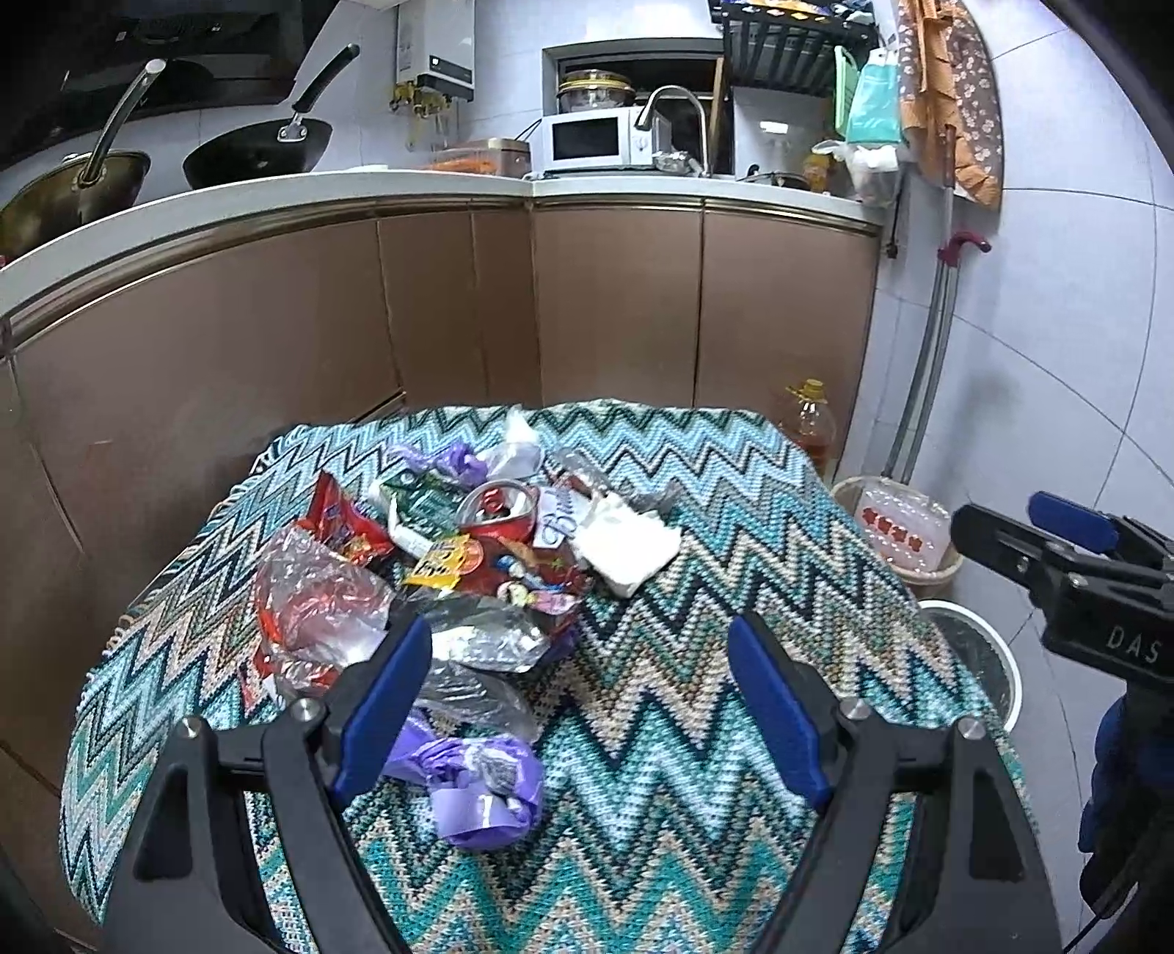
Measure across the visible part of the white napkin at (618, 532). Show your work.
Real size ≈ 6.2 cm
Opposite edges: (590, 504), (658, 572)
Apparent size = sqrt((658 - 590)^2 + (572 - 504)^2) = 96 px
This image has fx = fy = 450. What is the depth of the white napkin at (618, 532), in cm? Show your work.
Depth = focal length * real size / apparent size = 450 * 6.2 / 96 = 29.1 cm
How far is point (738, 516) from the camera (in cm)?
34.0
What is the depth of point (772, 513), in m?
0.33
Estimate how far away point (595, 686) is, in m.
0.22
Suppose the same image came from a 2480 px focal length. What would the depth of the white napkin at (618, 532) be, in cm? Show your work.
Depth = focal length * real size / apparent size = 2480 * 6.2 / 96 = 160.2 cm
